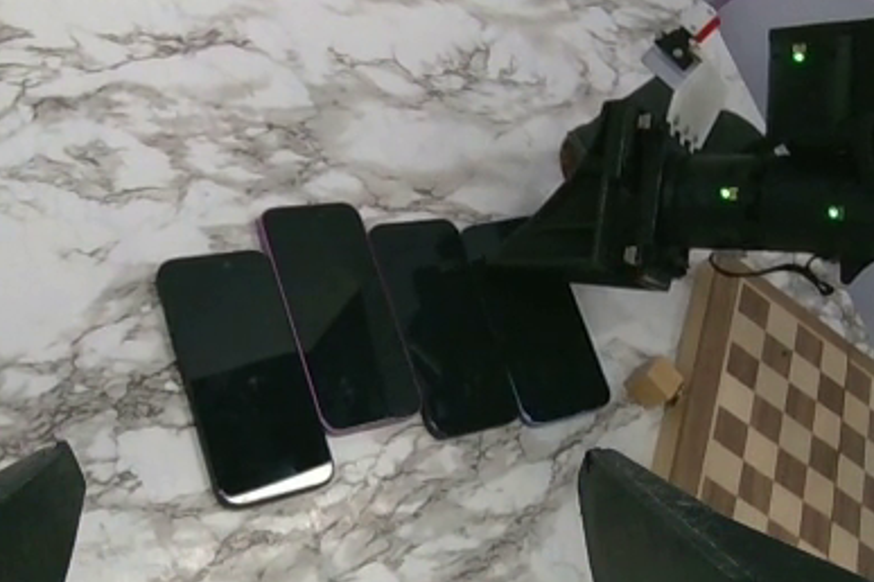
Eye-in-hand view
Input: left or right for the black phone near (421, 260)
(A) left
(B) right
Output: B
